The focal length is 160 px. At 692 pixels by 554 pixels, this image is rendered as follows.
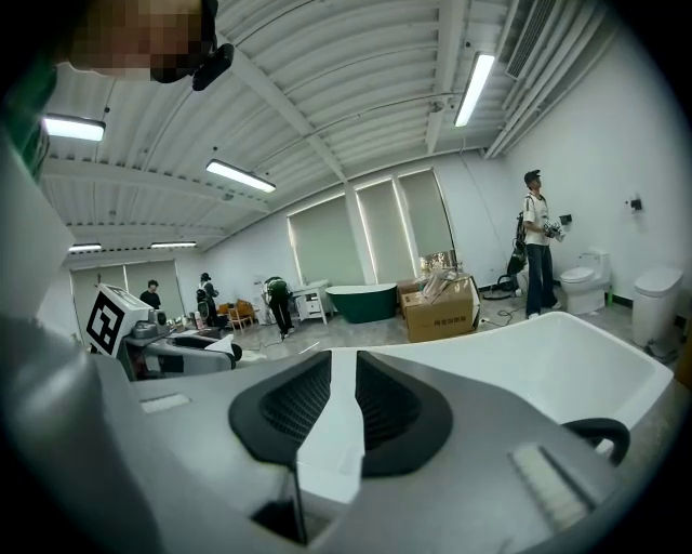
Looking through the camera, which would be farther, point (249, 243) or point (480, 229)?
point (249, 243)

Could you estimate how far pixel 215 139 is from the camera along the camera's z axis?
134.9 cm

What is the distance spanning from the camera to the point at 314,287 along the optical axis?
10.191 ft

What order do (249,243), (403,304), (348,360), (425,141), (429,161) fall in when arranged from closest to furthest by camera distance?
(348,360)
(403,304)
(425,141)
(429,161)
(249,243)

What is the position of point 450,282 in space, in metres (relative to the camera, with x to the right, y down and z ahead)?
(1.157, 0.149, 1.564)

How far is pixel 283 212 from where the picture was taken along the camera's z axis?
3551 millimetres

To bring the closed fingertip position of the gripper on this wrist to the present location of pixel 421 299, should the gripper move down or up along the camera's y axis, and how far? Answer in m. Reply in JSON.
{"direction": "down", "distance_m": 0.305}

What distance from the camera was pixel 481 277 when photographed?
2524 mm

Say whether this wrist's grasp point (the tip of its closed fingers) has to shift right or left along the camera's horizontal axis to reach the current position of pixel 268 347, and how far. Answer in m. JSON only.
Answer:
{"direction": "left", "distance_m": 1.190}

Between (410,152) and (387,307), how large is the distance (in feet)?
9.405

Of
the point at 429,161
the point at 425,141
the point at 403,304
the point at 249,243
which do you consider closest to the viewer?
the point at 403,304

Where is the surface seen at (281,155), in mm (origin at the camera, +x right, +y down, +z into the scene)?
(-912, -1718, 2102)

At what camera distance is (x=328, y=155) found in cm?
224.6

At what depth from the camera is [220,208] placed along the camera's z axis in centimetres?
295.1

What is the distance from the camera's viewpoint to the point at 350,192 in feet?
10.498

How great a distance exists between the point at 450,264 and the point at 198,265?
6576 mm

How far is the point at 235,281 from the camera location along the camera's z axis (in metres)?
4.122

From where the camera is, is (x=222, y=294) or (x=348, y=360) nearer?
(x=348, y=360)

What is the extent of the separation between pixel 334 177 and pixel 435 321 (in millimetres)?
3013

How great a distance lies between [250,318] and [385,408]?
440.1 centimetres

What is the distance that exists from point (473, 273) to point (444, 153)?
2.320 m

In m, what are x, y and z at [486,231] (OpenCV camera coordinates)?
(2.666, -0.705, 2.421)

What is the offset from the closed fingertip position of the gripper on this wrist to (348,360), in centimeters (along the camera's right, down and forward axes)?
(4.2, 44.4, 71.0)

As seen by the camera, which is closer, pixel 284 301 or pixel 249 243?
pixel 284 301

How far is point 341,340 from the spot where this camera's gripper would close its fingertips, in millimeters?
2343

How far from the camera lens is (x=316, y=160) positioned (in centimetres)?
248.3

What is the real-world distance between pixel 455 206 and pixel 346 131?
2303 millimetres
